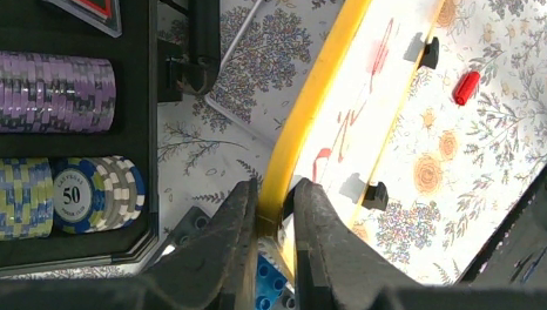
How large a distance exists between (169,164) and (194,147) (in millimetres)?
22

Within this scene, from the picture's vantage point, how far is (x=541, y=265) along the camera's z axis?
0.572m

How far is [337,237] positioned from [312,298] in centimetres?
2.6

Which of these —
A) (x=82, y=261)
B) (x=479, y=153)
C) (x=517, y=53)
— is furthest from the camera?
(x=517, y=53)

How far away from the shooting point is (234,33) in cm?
37.1

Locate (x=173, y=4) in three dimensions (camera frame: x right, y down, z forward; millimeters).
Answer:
(-65, -99, 327)

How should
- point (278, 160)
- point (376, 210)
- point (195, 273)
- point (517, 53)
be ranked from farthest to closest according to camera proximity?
1. point (517, 53)
2. point (376, 210)
3. point (278, 160)
4. point (195, 273)

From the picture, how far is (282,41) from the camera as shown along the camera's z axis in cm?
39.4

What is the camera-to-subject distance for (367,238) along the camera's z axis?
0.437 meters

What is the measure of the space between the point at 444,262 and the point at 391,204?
0.092m

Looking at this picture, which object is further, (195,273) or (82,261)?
(82,261)

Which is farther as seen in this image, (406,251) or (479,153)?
(479,153)

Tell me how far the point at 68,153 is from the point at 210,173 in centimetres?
11.6

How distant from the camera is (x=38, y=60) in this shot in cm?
24.4

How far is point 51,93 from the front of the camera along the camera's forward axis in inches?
9.60

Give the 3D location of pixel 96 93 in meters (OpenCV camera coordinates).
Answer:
(-0.089, -0.031, 0.256)

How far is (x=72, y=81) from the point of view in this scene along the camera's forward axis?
0.249 m

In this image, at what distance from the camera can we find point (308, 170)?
0.480 feet

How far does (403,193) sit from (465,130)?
0.110 meters

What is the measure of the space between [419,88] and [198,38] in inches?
9.38

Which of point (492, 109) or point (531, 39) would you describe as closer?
point (492, 109)

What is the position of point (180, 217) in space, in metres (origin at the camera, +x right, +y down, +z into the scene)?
(-0.063, 0.042, 0.346)

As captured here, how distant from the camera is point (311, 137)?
0.436ft
